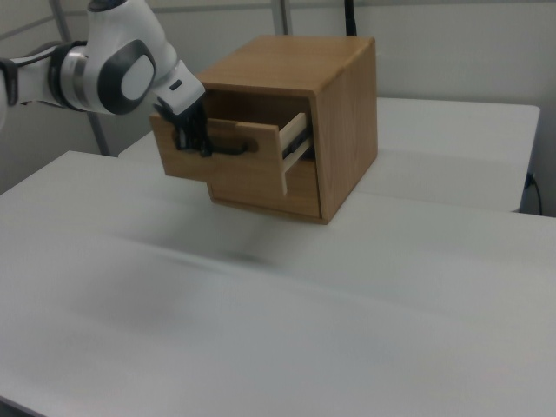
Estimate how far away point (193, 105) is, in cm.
91.3
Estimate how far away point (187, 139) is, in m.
0.942
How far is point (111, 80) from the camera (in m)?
0.731
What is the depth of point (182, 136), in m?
0.937
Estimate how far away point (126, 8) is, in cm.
73.9
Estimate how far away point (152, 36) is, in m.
0.785
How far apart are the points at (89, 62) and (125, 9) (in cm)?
8.9
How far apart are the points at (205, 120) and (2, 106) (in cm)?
46.2
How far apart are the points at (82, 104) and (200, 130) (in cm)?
24.9
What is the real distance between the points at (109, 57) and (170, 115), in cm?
18.8
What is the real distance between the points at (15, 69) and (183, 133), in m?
0.293
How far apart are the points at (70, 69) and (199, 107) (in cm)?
29.3
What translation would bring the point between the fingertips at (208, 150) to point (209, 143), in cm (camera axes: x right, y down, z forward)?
0.4, -1.3, -0.4
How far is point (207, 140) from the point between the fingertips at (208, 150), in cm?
2.3
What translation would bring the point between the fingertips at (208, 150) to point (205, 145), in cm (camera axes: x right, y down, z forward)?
0.0, -0.6, -3.8
